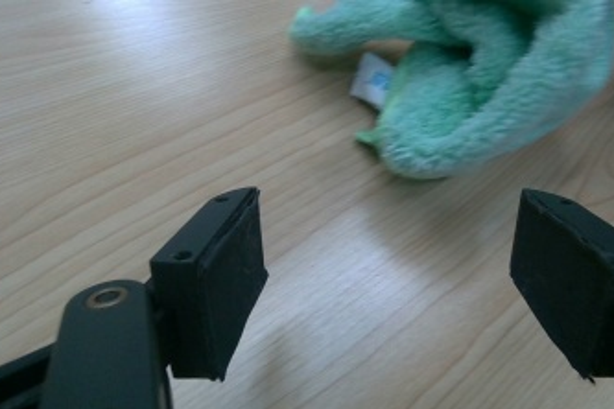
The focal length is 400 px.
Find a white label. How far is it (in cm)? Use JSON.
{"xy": [373, 76], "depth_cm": 19.4}
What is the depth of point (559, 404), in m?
0.124
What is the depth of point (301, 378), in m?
0.123
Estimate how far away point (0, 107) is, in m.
0.173
